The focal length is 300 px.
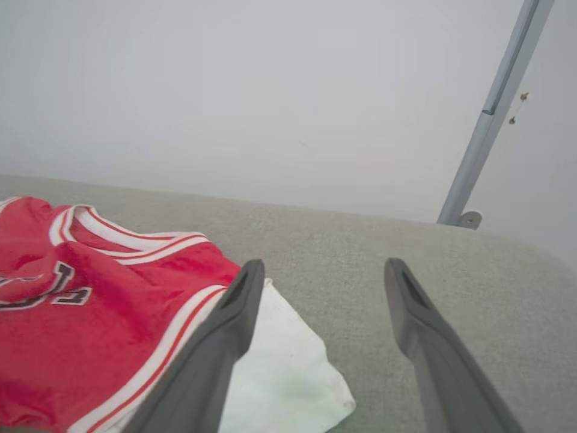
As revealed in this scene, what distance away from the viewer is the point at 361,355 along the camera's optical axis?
0.217m

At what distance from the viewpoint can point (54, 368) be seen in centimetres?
19.0

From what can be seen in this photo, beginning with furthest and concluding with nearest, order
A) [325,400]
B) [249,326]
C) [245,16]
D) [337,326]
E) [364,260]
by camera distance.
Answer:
[245,16]
[364,260]
[337,326]
[325,400]
[249,326]

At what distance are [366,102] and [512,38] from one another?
0.211 metres

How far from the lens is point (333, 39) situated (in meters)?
0.370

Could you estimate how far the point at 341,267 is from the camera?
28.6 cm

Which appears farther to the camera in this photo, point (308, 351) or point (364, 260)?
point (364, 260)

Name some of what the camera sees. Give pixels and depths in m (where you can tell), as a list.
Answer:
- garment (66, 313): 0.221 m
- grey pole (492, 108)

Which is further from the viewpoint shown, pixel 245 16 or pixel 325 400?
pixel 245 16

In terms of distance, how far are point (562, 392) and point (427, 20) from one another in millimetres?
402

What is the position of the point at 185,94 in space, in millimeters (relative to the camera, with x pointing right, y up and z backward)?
(-146, 173, -435)

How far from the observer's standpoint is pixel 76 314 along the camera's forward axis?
0.730 feet

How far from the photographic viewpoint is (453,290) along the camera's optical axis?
26.9cm

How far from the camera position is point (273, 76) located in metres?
0.405

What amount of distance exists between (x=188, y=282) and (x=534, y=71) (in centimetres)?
52.9

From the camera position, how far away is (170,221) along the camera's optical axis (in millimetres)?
339

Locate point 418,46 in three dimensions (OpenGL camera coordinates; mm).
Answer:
(165, 217, -361)
